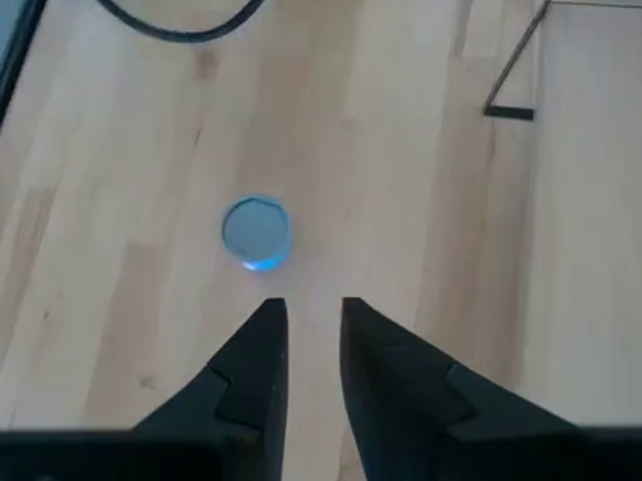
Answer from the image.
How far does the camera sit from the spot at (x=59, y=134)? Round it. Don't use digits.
Fifty-two centimetres.
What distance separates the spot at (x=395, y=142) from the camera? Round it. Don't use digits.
Fifty-one centimetres.
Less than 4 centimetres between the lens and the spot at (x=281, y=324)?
No.
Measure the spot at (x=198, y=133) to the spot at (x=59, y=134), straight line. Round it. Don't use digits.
Sixteen centimetres.
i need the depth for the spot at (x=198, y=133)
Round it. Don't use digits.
Fifty-two centimetres.
